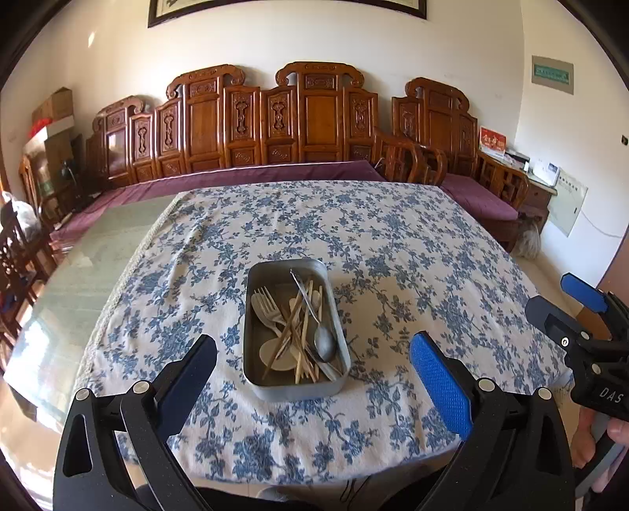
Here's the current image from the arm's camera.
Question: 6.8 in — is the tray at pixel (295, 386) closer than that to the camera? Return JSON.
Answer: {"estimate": false}

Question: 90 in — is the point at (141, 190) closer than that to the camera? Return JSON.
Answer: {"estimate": true}

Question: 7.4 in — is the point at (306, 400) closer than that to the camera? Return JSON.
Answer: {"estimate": false}

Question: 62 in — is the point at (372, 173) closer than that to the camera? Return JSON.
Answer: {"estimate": true}

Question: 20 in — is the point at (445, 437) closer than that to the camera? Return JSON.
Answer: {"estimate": true}

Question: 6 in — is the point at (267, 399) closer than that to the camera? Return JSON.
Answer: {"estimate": false}

